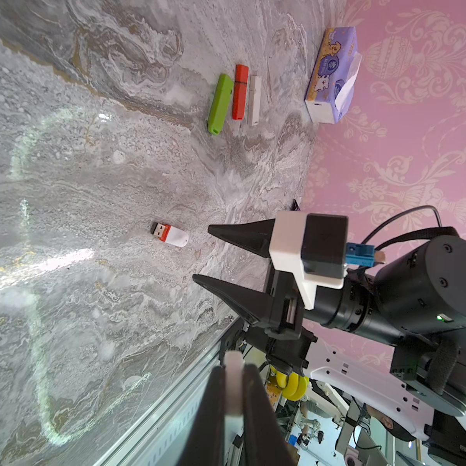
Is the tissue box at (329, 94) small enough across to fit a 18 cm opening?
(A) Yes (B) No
(A)
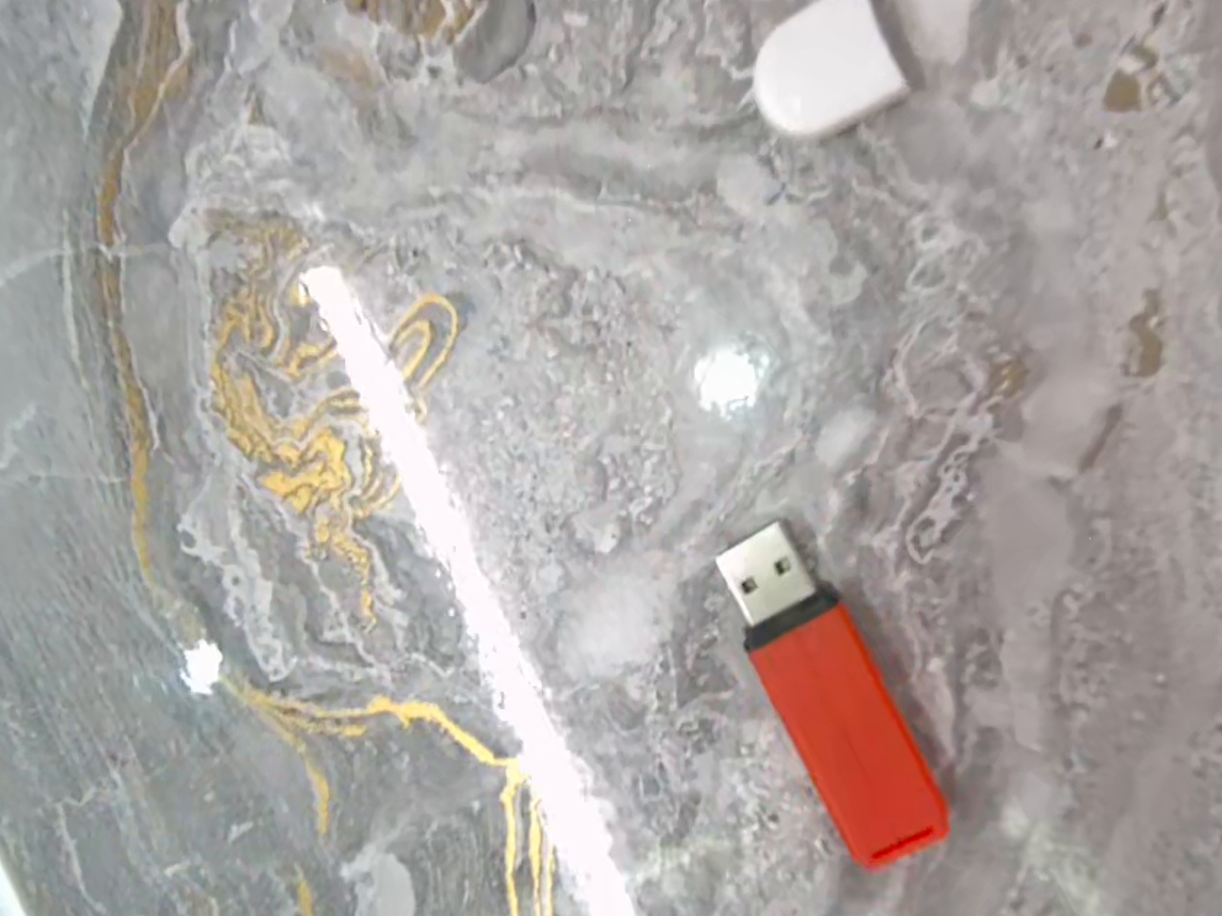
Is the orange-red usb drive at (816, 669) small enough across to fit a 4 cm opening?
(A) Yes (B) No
(A)
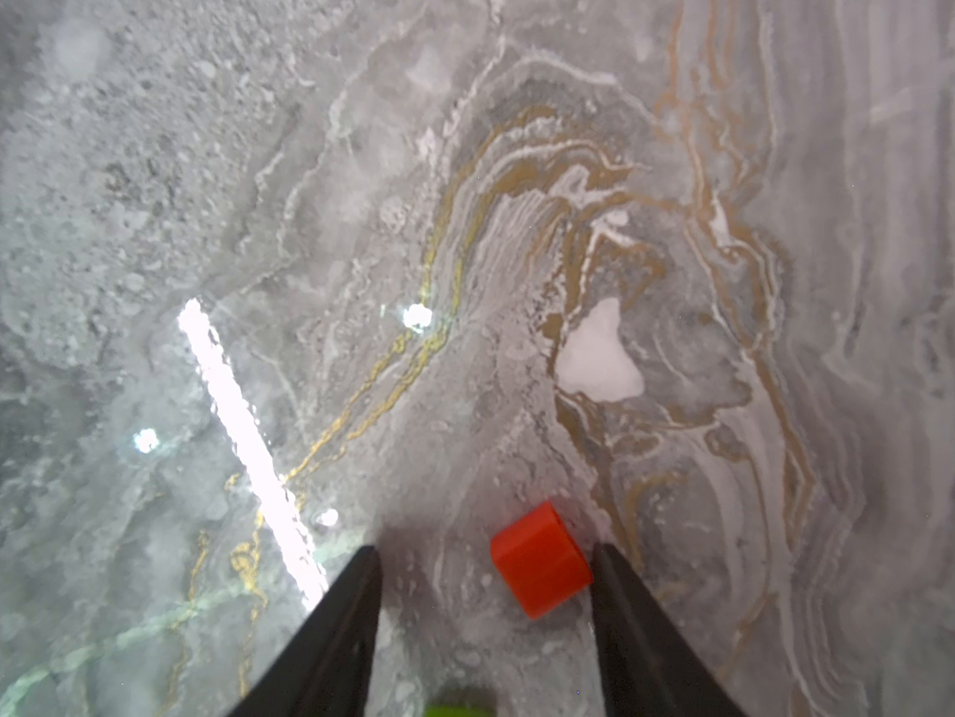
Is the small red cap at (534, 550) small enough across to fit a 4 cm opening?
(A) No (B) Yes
(B)
